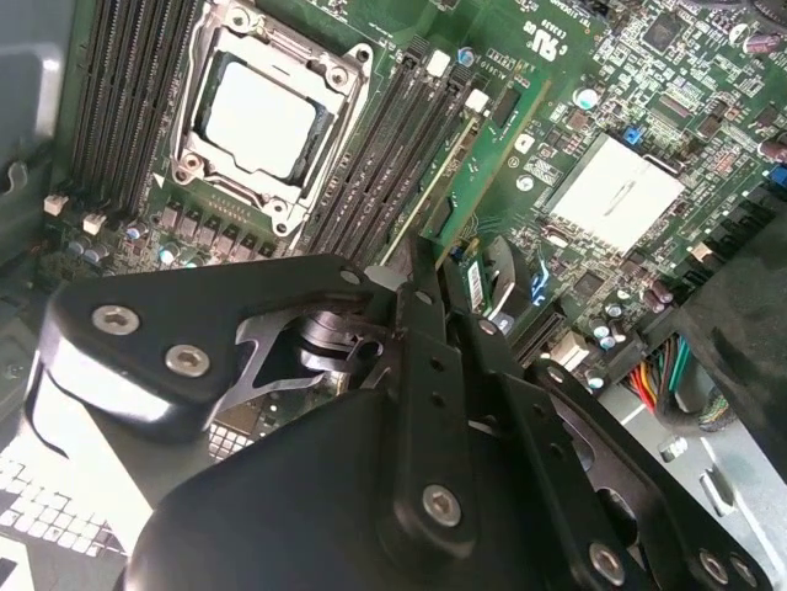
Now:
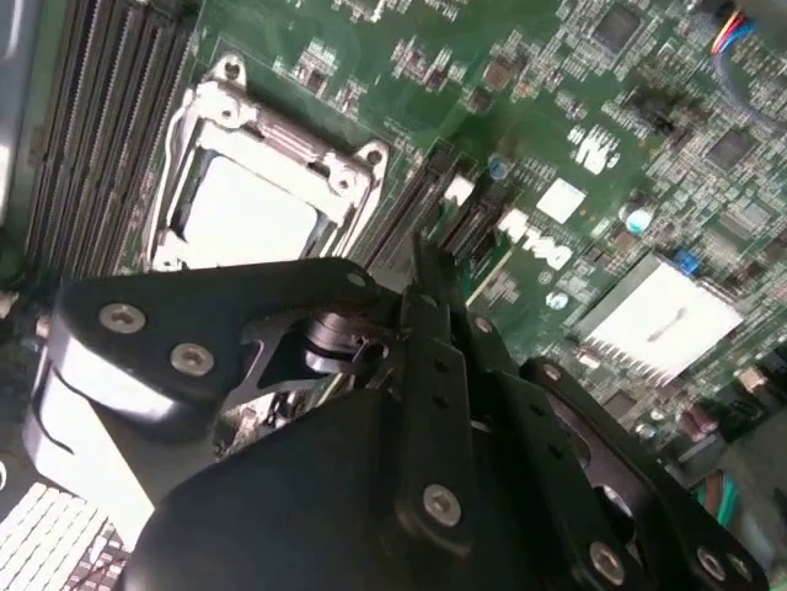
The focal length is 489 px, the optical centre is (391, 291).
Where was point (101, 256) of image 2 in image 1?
[136, 162]
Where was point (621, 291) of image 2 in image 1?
[578, 169]
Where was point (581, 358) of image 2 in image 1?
[550, 238]
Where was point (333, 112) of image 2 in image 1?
[327, 17]
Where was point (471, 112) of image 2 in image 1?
[441, 10]
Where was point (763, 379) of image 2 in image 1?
[711, 250]
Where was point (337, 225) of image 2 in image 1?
[334, 118]
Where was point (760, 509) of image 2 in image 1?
[703, 349]
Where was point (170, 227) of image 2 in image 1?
[193, 129]
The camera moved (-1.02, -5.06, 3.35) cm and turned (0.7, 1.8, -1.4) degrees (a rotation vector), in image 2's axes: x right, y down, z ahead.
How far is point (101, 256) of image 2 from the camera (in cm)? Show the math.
Same point in image 1: (136, 162)
Lens distortion: small
Without the rotation = (136, 162) rotated by (-0.7, -1.8, 1.4) degrees = (120, 160)
Shift in y = 160 - 256 = -96 px
Pixels from centre = 160 - 291 = -131 px
Depth = (focal length * move down - pixels from centre * move ahead) / shift = (489 * (-5.06) - (-131) * 3.35) / (-96) = (-2474.34 - (-438.85)) / (-96) = -2035.49 / (-96) = 21.2 cm
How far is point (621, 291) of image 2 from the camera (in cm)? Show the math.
Same point in image 1: (578, 169)
Lens distortion: small
Without the rotation = (578, 169) rotated by (-0.7, -1.8, 1.4) degrees = (563, 181)
Shift in y = 181 - 291 = -110 px
Pixels from centre = 181 - 291 = -110 px
Depth = (focal length * move down - pixels from centre * move ahead) / shift = (489 * (-5.06) - (-110) * 3.35) / (-110) = (-2474.34 - (-368.5)) / (-110) = -2105.84 / (-110) = 19.1 cm
